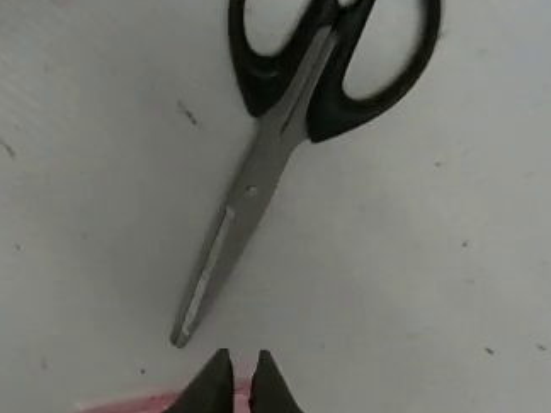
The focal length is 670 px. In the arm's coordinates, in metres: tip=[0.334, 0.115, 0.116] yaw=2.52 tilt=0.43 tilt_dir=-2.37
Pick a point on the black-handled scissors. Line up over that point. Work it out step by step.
Black-handled scissors: at (291, 89)
Going straight down, the gripper lands at: (231, 212)
Gap right in the picture ≈ 0.021 m
Gap up in the picture ≈ 0.043 m
Picture right, in the arm's axes = (cos(yaw), sin(yaw)) = (cos(2.52), sin(2.52)) = (-0.813, 0.582)
Picture up, in the arm's axes = (-sin(yaw), cos(yaw)) = (-0.582, -0.813)
Move = gap right × picture right + gap up × picture up = 0.021 × (-0.813, 0.582) + 0.043 × (-0.582, -0.813) = (-0.042, -0.023) m
Target = tip + move = (0.334, 0.115) + (-0.042, -0.023) = (0.292, 0.092) m
Distance to move = √((-0.042)² + (-0.023)²) = 0.048 m
Lined up before moving (within 0.02 m)? 0.048 ≥ 0.02, so no
